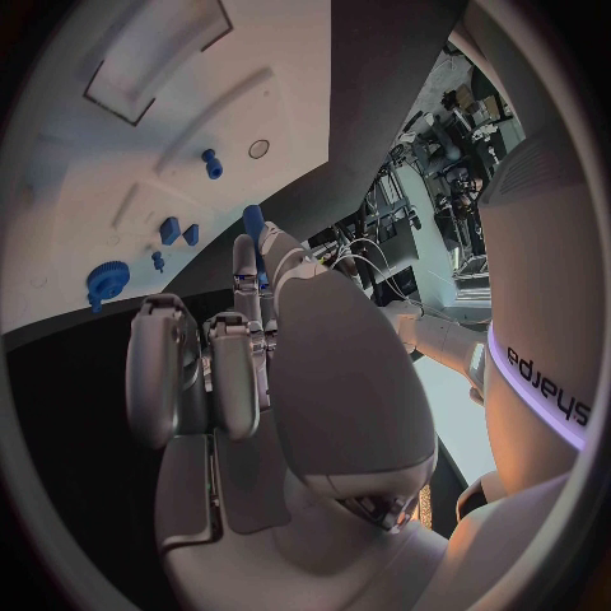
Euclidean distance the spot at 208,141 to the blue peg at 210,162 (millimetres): 14
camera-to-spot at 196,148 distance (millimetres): 101
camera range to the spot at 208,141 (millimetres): 103
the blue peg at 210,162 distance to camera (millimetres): 111
